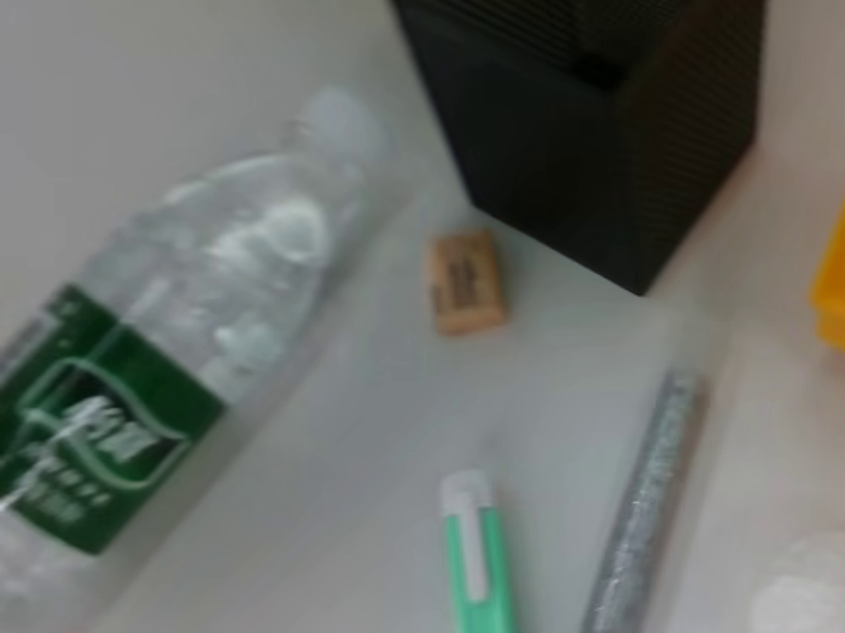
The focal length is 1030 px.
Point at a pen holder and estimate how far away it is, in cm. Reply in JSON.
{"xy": [582, 7], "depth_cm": 34.1}
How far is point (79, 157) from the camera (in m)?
0.39
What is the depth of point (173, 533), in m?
0.31
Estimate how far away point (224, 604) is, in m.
0.30
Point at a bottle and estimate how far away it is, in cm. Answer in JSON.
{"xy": [198, 296], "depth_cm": 29.9}
